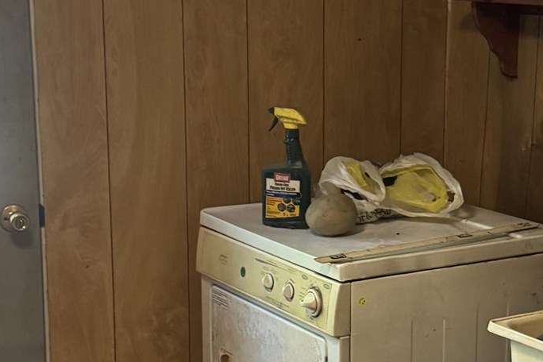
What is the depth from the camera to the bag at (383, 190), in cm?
316.3
